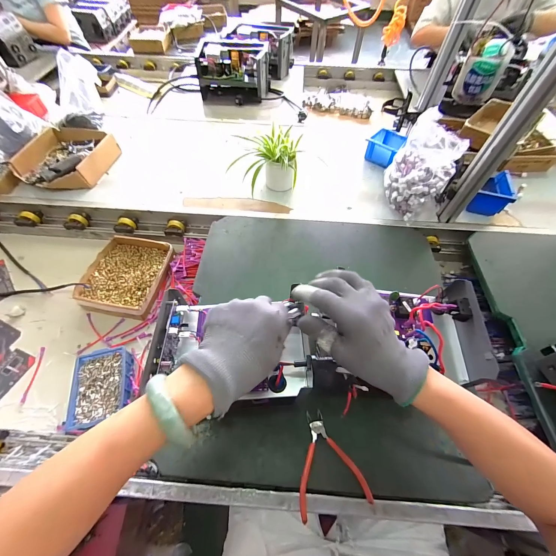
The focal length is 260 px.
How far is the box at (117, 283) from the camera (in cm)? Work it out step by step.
Opposite edges: (87, 268), (165, 283)
Actual size ≈ 21.2 cm
Apparent size = √((165 - 87)² + (283 - 268)²) = 79 px
Distance from the camera = focal length · actual size / apparent size = 260 · 21.2 / 79 = 69.8 cm
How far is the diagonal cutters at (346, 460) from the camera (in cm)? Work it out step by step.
Opposite edges: (307, 411), (307, 522)
Actual size ≈ 18.7 cm
Apparent size = 522 - 411 = 111 px
Distance from the camera = focal length · actual size / apparent size = 260 · 18.7 / 111 = 43.8 cm
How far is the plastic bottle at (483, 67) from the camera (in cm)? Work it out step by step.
Opposite edges: (499, 38), (464, 105)
Actual size ≈ 12.8 cm
Apparent size = √((499 - 464)² + (105 - 38)²) = 76 px
Distance from the camera = focal length · actual size / apparent size = 260 · 12.8 / 76 = 43.8 cm
